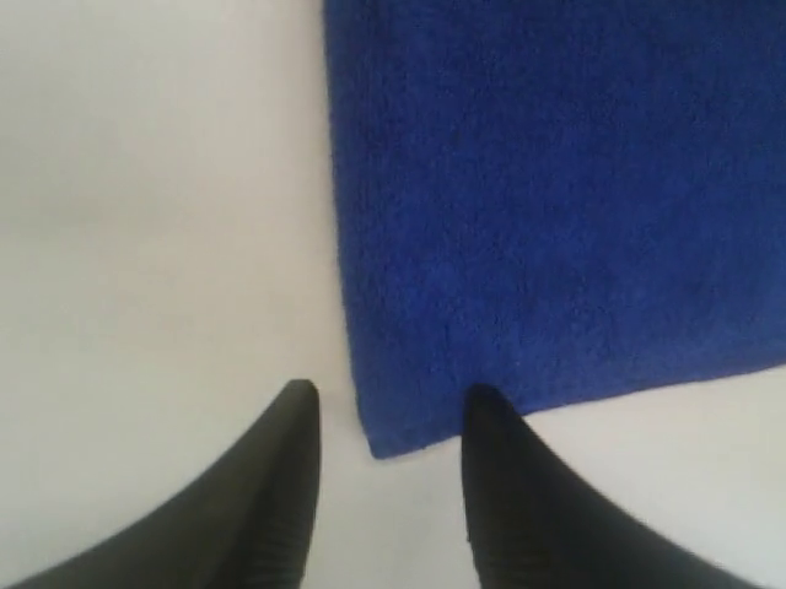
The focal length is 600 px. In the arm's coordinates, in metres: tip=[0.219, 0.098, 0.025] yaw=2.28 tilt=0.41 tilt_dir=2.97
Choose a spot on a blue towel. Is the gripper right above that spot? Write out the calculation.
Blue towel: pixel (560, 168)
Where the gripper would land: (360, 399)
Gap right in the image ~ 0.051 m
Gap up in the image ~ 0.055 m
Image right, in the arm's axes = (cos(yaw), sin(yaw)) = (cos(2.28), sin(2.28)) = (-0.651, 0.759)
Image up, in the arm's axes = (-sin(yaw), cos(yaw)) = (-0.759, -0.651)
Move = gap right * image right + gap up * image up = 0.051 * (-0.651, 0.759) + 0.055 * (-0.759, -0.651) = (-0.075, 0.003) m
New position = tip + move = (0.219, 0.098) + (-0.075, 0.003) = (0.144, 0.101) m
Distance to move = sqrt((-0.075)**2 + 0.003**2) = 0.075 m
Lined up (within 0.02 m)? 0.075 >= 0.02, so no
